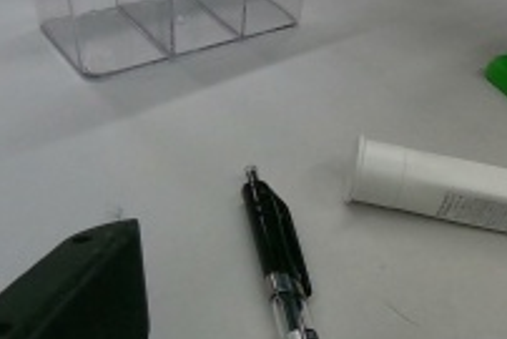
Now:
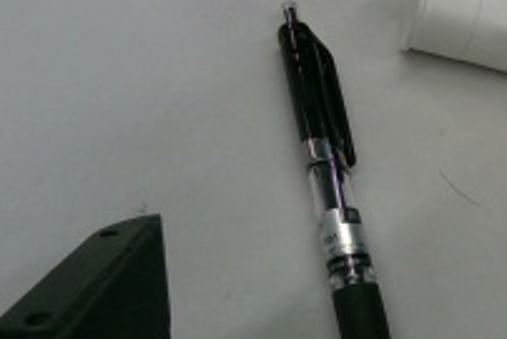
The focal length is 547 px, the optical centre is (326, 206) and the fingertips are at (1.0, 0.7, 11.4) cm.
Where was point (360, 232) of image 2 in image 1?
out of view
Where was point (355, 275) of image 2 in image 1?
out of view
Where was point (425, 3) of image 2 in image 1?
[361, 164]
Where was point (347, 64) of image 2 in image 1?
[301, 213]
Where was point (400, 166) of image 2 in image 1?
[350, 296]
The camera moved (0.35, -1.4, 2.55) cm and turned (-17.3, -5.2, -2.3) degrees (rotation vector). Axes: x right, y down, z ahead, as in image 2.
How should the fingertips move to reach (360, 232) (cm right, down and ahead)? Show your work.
In image 1: out of view, so can't triangulate
Estimated depth ≈ 14.3 cm
Right of the camera = (x − centre x) × depth ÷ focal length = (360 − 326) × 14.3 ÷ 547 = 0.9 cm
Down from the camera = (y − centre y) × depth ÷ focal length = (232 − 206) × 14.3 ÷ 547 = 0.7 cm
Offset = (right, down, depth) − fingertips = (0.9, 0.7, 14.3) − (1.0, 0.7, 11.4) = (-0.1, 0.0, 2.9) cm
Between the fingers? no
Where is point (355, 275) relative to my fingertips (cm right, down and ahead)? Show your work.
In image 1: out of view, so can't triangulate
Estimated depth ≈ 13.6 cm
Right of the camera = (x − centre x) × depth ÷ focal length = (355 − 326) × 13.6 ÷ 547 = 0.7 cm
Down from the camera = (y − centre y) × depth ÷ focal length = (275 − 206) × 13.6 ÷ 547 = 1.7 cm
Offset = (right, down, depth) − fingertips = (0.7, 1.7, 13.6) − (1.0, 0.7, 11.4) = (-0.3, 1.0, 2.2) cm
Between the fingers? no
